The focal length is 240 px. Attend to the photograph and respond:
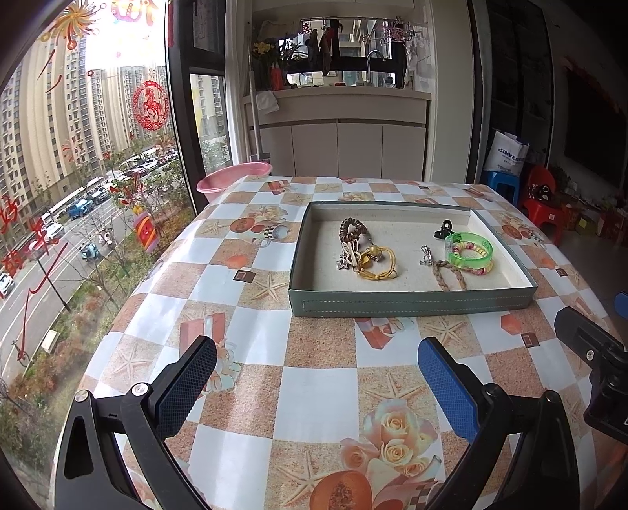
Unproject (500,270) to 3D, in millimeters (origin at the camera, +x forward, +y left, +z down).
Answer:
(271, -260, 3)

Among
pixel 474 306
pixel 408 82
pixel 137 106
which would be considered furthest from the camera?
pixel 408 82

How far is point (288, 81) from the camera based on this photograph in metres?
1.414

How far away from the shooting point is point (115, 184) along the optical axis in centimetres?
62.4

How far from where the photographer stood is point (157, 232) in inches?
35.76

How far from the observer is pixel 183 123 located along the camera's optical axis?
914 mm

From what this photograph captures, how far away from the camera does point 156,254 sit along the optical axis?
908 millimetres

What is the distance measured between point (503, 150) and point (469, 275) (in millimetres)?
1580

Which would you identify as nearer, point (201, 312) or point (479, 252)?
point (201, 312)

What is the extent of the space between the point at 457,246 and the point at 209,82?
159.2 cm

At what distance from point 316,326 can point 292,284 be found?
4.7cm

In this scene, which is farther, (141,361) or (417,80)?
(417,80)

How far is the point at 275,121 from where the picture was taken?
1.316 meters

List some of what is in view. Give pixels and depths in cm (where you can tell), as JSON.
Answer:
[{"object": "brown beaded bracelet", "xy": [352, 228]}, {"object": "yellow cord bracelet", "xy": [379, 264]}, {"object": "tray", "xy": [412, 304], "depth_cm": 21.7}, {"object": "table", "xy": [322, 396], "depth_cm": 17.3}]

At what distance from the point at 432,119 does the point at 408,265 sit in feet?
4.562

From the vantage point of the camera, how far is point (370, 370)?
189mm

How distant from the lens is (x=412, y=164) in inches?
56.09

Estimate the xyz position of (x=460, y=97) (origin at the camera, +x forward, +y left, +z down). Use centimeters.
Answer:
(97.5, -85.5, -101.0)
